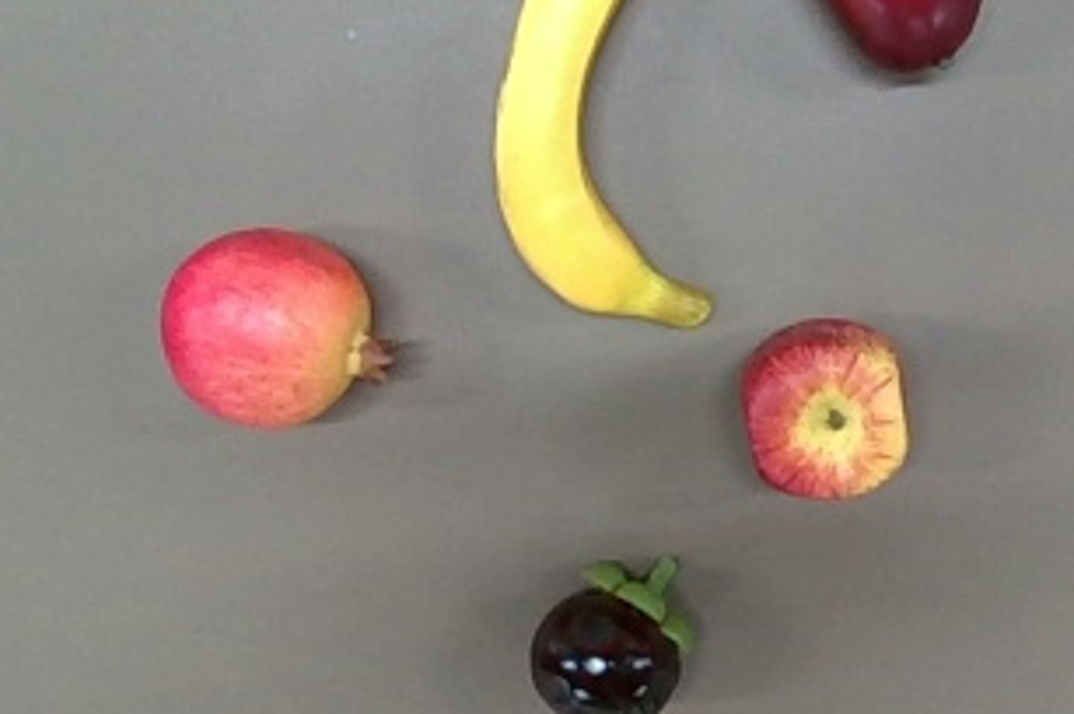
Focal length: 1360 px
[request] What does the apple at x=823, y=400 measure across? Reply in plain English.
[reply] The real width of the apple at x=823, y=400 is roughly 5.8 centimeters.
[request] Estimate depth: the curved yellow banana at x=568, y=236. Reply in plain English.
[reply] Along the camera's viewing axis, the curved yellow banana at x=568, y=236 is 53.0 centimeters out.
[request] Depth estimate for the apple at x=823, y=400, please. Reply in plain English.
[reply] The picture puts the apple at x=823, y=400 at a depth of 50.7 centimeters.
